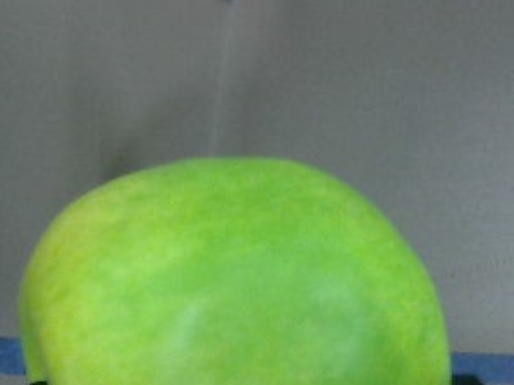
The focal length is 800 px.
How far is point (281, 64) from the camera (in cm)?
21.3
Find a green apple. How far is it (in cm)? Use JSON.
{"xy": [231, 327], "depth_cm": 14.8}
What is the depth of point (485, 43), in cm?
22.5
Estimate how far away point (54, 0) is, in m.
0.198
